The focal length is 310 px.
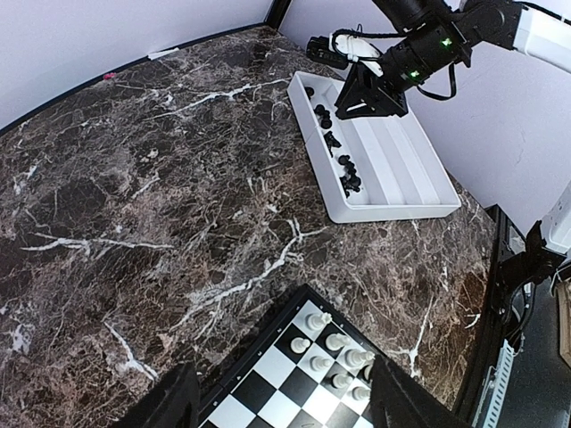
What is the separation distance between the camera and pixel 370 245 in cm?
40.7

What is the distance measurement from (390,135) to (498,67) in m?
0.302

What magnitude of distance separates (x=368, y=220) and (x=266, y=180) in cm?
15.3

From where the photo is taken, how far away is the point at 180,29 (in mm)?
480

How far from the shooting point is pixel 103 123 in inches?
13.66

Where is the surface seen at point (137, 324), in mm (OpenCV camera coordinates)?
(-133, 103, 258)

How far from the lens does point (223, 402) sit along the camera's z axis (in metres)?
0.237

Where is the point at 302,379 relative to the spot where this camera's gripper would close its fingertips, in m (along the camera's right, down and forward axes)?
(0.022, 0.107, 0.179)

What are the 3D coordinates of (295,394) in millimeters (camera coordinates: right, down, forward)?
(17, 173, 261)

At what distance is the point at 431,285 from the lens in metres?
0.413

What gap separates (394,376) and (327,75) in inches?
24.59

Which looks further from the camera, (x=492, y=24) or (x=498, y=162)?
(x=498, y=162)

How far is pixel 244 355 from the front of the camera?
26.8cm

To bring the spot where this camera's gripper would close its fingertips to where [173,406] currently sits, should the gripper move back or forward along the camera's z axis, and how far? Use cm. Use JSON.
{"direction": "back", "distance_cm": 2.6}

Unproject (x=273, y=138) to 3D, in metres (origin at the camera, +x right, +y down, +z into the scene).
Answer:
(-0.007, -0.112, 0.438)

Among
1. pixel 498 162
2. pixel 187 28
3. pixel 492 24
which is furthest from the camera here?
pixel 498 162

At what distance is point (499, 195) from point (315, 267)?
0.563 m

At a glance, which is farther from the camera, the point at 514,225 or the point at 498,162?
the point at 514,225

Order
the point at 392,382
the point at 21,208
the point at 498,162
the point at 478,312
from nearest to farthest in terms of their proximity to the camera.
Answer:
the point at 392,382
the point at 21,208
the point at 478,312
the point at 498,162

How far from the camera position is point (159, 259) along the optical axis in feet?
0.973

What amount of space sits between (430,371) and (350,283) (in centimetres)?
17.3

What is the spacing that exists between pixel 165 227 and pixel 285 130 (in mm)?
240

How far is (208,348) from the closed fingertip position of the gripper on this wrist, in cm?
20.7

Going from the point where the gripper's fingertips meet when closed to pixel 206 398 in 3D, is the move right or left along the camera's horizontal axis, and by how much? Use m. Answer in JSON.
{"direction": "left", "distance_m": 0.066}

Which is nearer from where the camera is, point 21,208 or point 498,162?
point 21,208

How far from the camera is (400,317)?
1.202 ft

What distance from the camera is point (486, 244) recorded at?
20.61 inches
